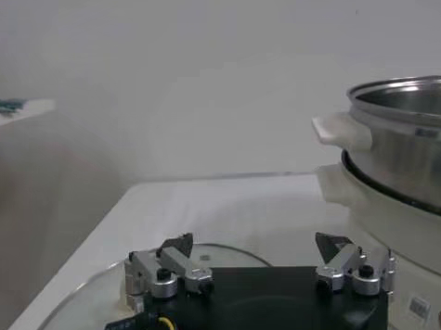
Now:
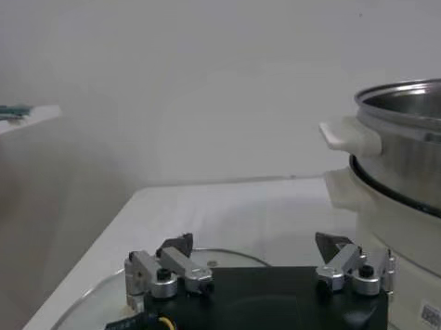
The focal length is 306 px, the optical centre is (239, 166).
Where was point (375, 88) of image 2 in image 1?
[368, 85]
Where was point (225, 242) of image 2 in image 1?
[218, 237]
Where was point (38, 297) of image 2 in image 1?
[31, 292]
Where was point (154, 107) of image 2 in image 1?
[149, 103]
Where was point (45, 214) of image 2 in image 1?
[38, 209]
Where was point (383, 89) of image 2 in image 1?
[376, 86]
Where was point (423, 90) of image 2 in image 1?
[415, 87]
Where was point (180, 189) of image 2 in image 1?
[175, 185]
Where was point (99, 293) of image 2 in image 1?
[92, 287]
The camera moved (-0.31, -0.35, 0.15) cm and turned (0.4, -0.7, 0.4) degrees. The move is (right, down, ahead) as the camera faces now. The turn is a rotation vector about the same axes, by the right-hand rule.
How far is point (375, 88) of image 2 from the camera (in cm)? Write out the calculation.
In image 1: (368, 85)
Lens distortion: small
Corrected for the turn = (368, 85) rotated by (-0.4, 0.7, -0.4) degrees = (372, 86)
Parallax in x = 372 - 375 = -3 px, too small to triangulate
Estimated depth ~ 37.3 cm
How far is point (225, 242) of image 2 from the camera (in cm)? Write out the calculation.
In image 1: (218, 237)
Lens distortion: small
Corrected for the turn = (218, 237) rotated by (-0.4, 0.7, -0.4) degrees = (222, 239)
Parallax in x = 222 - 225 = -3 px, too small to triangulate
Estimated depth ~ 48.0 cm
